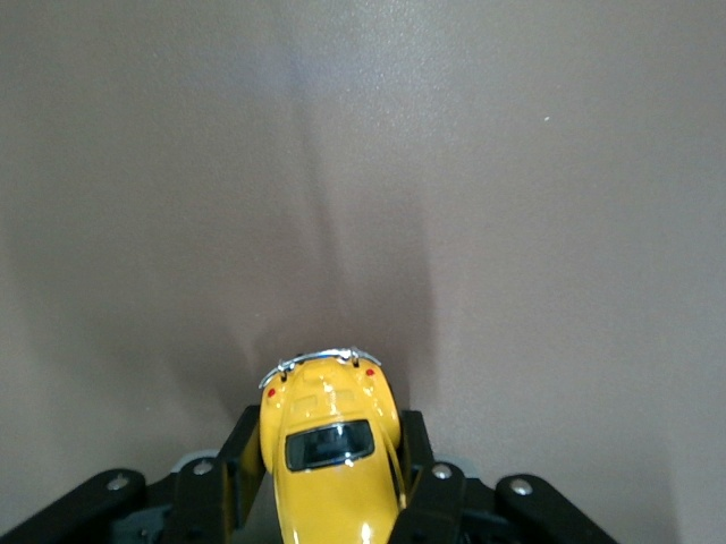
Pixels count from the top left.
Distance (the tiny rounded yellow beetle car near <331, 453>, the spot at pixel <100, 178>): 119 mm
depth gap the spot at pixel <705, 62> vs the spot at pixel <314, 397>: 24 mm
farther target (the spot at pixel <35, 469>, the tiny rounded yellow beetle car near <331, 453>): The spot at pixel <35, 469>
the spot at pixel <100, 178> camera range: 149 mm
